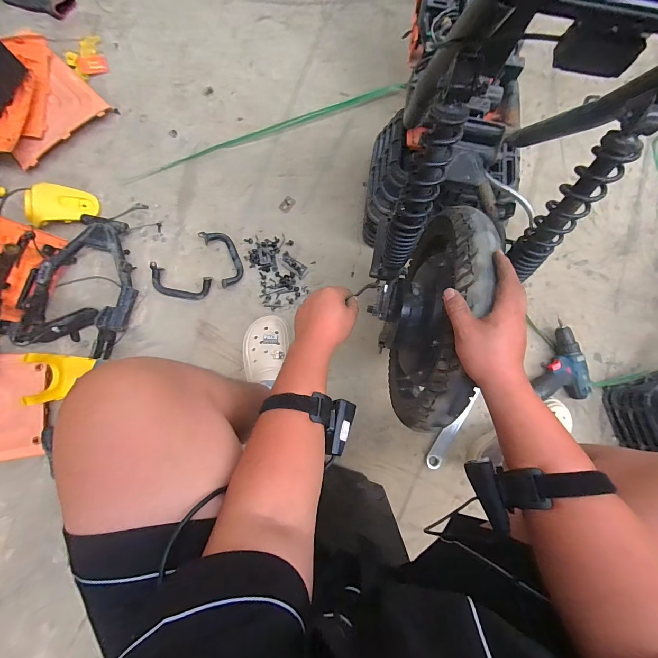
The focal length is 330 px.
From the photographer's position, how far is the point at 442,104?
0.340 metres

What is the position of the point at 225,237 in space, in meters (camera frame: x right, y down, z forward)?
(-0.266, -0.236, 0.842)

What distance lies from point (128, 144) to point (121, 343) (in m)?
0.542

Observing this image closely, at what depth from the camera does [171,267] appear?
0.841 meters

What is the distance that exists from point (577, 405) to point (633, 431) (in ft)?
0.373

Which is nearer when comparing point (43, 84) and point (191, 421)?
point (191, 421)

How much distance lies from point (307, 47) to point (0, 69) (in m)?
0.779

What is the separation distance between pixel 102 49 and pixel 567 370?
4.993ft

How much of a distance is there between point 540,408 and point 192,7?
136.7 centimetres

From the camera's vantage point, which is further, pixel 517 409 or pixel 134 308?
pixel 134 308

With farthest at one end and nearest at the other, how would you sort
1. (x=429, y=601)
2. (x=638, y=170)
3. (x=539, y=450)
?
1. (x=638, y=170)
2. (x=539, y=450)
3. (x=429, y=601)

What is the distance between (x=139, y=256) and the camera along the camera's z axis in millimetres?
854

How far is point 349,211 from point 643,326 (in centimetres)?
83.6

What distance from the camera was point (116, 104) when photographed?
0.906 meters

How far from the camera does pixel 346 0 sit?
0.971 m

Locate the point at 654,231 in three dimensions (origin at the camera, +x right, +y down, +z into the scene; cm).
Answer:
(89.1, -26.6, 89.7)

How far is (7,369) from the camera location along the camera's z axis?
78.7 cm

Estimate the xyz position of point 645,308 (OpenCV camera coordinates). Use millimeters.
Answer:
(843, -54, 873)

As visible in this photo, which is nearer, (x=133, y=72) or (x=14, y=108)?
(x=14, y=108)

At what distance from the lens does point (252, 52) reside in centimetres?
94.3

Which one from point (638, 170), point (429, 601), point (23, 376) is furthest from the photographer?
point (638, 170)

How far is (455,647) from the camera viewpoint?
232mm

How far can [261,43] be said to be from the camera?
0.945 m
